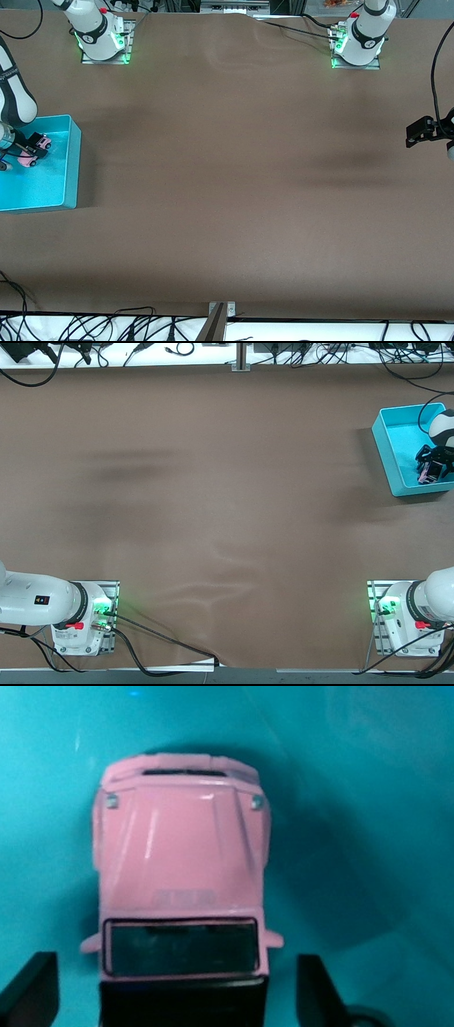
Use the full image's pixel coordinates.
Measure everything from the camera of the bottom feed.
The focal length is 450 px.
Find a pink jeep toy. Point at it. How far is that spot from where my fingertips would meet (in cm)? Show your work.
Where the fingertips would meet: at (181, 968), depth: about 16.4 cm
Pink jeep toy: at (182, 861), depth: about 13.1 cm
Forward = object depth - fingertip depth = 13.1 - 16.4 = -3.3 cm
Right of the fingertips: about 0.2 cm
Down from the fingertips: about -4.3 cm
Total distance = sqrt(forward^2 + right^2 + down^2) = sqrt((-3.3)^2 + 0.2^2 + (-4.3)^2) = 5.4 cm
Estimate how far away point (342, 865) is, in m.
0.170
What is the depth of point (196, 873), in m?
0.131
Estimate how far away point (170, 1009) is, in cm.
12.3
